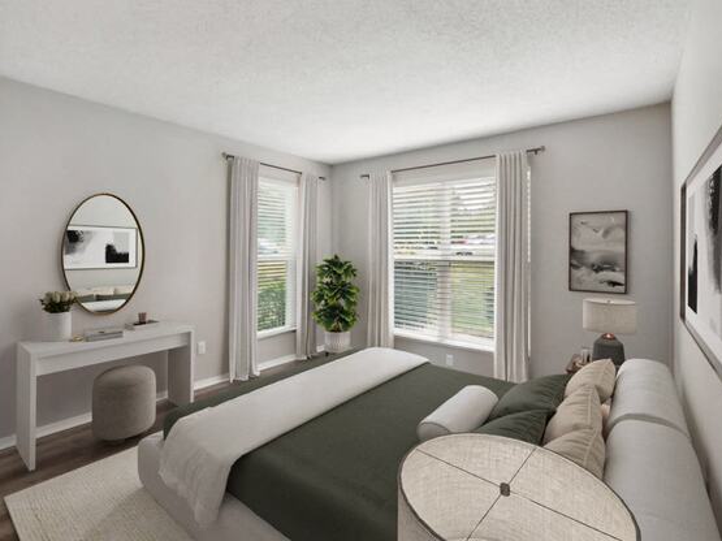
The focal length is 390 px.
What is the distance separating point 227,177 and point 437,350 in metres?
3.02

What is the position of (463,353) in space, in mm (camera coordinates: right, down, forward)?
(1124, 906, 4288)

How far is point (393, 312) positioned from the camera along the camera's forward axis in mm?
4856

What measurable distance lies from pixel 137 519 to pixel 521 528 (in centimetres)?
204

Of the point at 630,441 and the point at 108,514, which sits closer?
the point at 630,441

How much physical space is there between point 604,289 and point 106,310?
14.0 ft

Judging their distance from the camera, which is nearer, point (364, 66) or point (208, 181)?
point (364, 66)

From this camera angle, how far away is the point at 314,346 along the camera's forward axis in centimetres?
509

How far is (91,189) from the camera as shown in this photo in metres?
3.14

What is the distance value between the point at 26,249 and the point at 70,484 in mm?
1708

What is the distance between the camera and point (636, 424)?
141cm

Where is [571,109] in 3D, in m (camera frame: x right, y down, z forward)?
(1.78, -1.35, 3.32)

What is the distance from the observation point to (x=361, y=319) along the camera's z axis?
5.17 meters

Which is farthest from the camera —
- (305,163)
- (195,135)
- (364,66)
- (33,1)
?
(305,163)

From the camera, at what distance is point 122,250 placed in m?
3.34

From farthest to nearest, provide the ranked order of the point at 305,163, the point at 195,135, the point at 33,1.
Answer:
the point at 305,163 > the point at 195,135 > the point at 33,1

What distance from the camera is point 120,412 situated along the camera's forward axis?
274 cm

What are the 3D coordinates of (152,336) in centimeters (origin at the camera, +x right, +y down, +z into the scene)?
(-166, 52, 305)

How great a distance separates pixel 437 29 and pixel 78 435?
373 cm

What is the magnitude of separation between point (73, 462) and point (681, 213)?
4081 millimetres

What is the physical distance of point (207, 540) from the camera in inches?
68.4

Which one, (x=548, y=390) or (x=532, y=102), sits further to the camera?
(x=532, y=102)

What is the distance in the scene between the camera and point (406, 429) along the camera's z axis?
189 centimetres
